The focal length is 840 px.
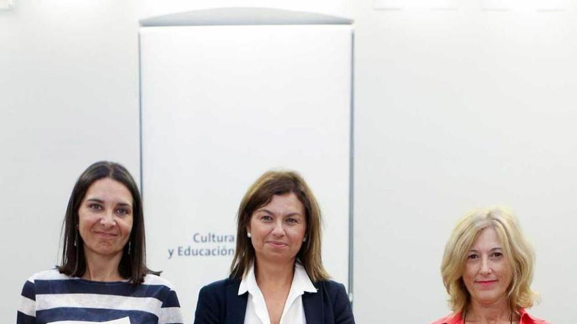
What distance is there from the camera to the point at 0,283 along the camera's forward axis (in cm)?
548

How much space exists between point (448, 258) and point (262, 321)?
0.72 m

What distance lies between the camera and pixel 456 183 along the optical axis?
534 centimetres

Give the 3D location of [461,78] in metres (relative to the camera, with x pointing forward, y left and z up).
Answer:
(5.34, -1.10, 0.53)

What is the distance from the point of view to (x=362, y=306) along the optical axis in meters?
5.37

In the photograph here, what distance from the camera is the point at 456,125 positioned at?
5.34 metres

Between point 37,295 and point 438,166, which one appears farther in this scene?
point 438,166

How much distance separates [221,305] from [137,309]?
32 cm

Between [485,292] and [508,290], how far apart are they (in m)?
0.10

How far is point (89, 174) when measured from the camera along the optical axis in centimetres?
315

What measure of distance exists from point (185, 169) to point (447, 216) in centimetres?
171

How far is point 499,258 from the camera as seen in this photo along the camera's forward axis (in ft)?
10.1

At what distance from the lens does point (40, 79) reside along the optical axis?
17.9ft

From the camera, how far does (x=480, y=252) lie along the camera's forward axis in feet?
10.1

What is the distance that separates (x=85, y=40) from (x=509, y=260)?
134 inches

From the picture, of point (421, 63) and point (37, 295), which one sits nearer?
point (37, 295)

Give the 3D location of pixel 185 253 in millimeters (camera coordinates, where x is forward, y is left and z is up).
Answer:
(5465, 670, -596)

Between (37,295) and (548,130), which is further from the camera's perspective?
(548,130)

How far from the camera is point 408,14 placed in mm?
5348

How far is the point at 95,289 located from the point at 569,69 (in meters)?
3.54

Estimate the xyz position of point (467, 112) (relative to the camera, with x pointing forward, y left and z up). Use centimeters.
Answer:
(534, -114, 31)
